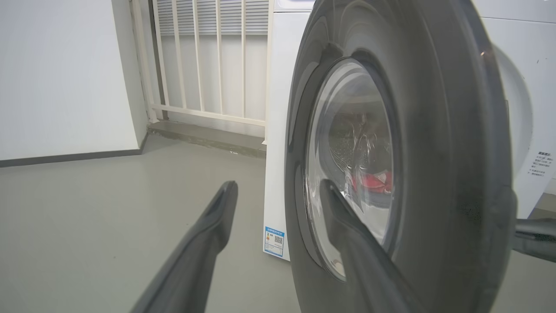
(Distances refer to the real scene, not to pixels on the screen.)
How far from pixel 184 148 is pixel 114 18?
2.749 ft

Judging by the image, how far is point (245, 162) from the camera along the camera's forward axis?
135.8cm

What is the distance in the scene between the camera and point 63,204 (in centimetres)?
89.5

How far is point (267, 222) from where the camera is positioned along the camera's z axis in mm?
665

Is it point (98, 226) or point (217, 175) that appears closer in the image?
point (98, 226)

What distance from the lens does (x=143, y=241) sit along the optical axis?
75.5cm

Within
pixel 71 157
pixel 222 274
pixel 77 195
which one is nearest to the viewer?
pixel 222 274

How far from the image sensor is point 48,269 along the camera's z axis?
1.995 feet

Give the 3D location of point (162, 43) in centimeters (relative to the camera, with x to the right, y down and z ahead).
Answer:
(-75.2, -70.9, 134.1)

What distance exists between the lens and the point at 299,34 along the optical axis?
44.5cm

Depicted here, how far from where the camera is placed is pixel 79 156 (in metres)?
1.267

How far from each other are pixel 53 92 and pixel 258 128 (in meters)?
1.210

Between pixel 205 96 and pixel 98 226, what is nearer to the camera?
pixel 98 226

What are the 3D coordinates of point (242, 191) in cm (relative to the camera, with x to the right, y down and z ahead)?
(-18.1, 20.0, 106.9)

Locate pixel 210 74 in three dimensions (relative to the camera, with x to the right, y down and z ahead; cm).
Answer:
(-44.2, -50.5, 136.2)

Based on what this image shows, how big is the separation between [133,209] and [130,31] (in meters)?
1.089

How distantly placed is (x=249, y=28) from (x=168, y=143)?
994 mm

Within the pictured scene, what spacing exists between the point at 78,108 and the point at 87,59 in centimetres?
29.4

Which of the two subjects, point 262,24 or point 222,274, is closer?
point 222,274

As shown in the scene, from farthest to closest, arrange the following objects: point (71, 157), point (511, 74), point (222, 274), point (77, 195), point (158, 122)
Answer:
point (158, 122)
point (71, 157)
point (77, 195)
point (222, 274)
point (511, 74)

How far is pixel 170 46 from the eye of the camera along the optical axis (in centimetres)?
133.8

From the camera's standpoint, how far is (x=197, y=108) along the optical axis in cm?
151.6

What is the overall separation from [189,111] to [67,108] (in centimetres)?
68.4
